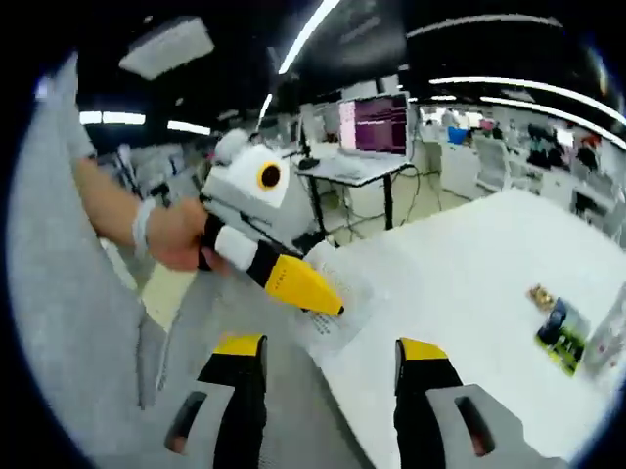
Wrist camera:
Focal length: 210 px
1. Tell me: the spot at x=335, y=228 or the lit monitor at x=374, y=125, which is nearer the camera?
The lit monitor at x=374, y=125 is closest.
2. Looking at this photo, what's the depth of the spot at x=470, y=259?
It's roughly 366 millimeters from the lens.
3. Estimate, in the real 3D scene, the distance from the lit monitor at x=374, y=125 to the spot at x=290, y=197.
approx 1192 millimeters
